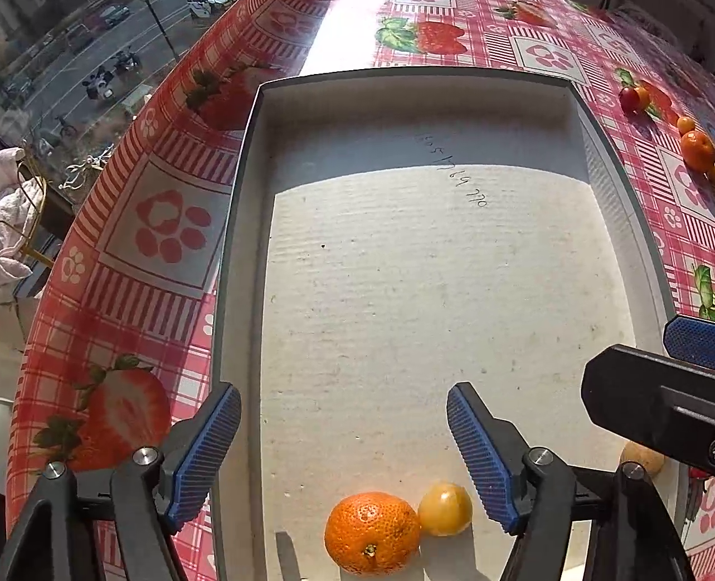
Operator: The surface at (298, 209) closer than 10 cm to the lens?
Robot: no
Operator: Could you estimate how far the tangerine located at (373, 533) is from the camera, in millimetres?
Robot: I'd say 100 mm.
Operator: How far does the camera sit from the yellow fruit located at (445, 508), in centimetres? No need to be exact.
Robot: I'd estimate 11 cm.
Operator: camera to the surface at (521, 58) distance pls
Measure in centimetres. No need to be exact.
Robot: Roughly 24 cm.
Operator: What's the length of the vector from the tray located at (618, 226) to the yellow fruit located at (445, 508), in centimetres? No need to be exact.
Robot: About 17 cm.
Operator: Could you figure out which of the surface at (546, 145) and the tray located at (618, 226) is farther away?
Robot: The surface at (546, 145) is deeper.
